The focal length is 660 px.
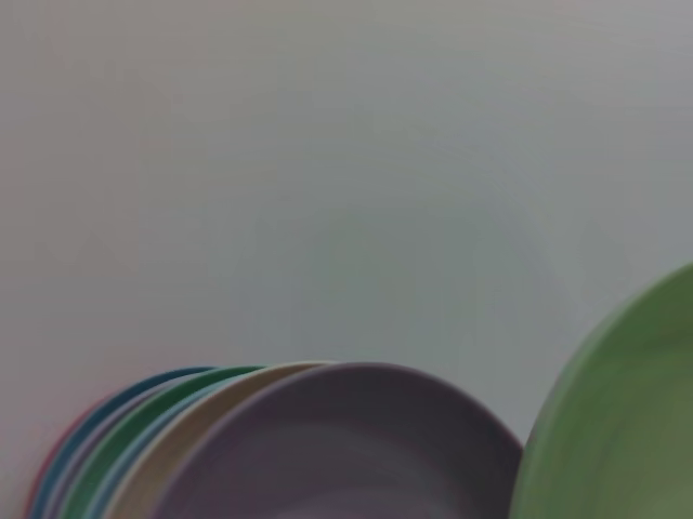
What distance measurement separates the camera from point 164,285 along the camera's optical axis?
1.416 feet

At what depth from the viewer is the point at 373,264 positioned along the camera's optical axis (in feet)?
1.576

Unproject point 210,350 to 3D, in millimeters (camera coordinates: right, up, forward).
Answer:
(-85, -59, 437)

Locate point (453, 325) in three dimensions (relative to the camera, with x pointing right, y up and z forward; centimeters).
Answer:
(8.5, -4.8, 49.2)

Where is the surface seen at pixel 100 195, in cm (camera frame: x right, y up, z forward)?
(-15.2, 4.3, 42.3)

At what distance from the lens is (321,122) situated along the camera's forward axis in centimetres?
48.4

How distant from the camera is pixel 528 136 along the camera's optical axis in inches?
21.00

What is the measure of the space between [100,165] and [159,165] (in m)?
0.037

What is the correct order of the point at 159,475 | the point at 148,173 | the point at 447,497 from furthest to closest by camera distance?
the point at 148,173
the point at 447,497
the point at 159,475

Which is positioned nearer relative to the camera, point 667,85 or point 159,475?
point 159,475

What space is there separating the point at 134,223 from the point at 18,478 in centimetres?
16.5

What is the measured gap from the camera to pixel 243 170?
1.515 feet

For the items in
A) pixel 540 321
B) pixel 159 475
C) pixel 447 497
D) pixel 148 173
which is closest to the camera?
pixel 159 475

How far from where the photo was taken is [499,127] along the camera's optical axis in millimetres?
527

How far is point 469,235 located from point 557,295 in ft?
0.284

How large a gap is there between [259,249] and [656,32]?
0.409 meters

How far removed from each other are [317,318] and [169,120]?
0.169m

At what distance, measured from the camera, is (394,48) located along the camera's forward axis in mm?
510

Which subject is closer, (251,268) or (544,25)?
(251,268)

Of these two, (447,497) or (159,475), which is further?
(447,497)

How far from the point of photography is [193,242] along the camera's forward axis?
0.443m

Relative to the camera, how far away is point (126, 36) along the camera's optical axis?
443mm

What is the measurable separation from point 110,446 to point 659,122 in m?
0.513
